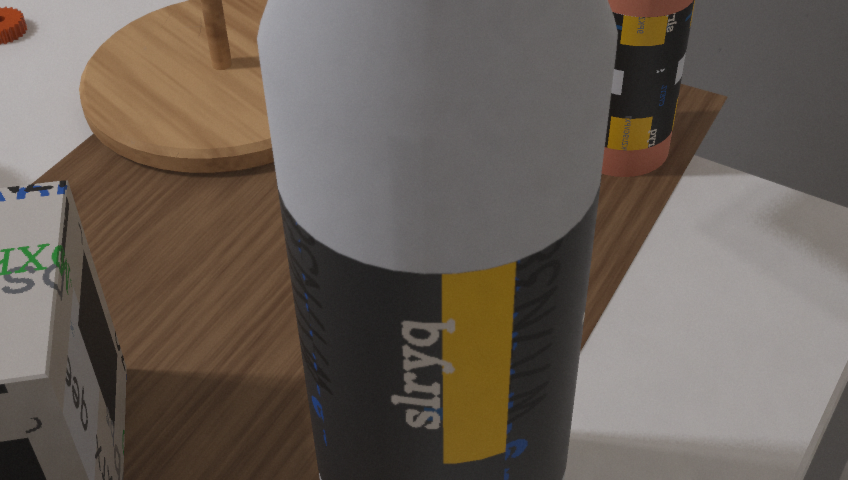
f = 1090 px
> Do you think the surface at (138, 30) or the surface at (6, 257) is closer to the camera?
Out of the surface at (138, 30) and the surface at (6, 257), closest to the camera is the surface at (6, 257).
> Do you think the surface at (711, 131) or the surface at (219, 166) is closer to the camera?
Out of the surface at (711, 131) and the surface at (219, 166), closest to the camera is the surface at (219, 166).
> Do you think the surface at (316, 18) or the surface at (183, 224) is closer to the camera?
Out of the surface at (316, 18) and the surface at (183, 224), closest to the camera is the surface at (316, 18).
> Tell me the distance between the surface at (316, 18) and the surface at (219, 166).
The surface at (316, 18) and the surface at (219, 166) sit about 11.3in from each other.
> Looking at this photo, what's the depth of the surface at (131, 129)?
The distance between the lens and the surface at (131, 129) is 19.3in.
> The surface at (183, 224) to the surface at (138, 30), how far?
The distance of the surface at (183, 224) from the surface at (138, 30) is about 5.4in.
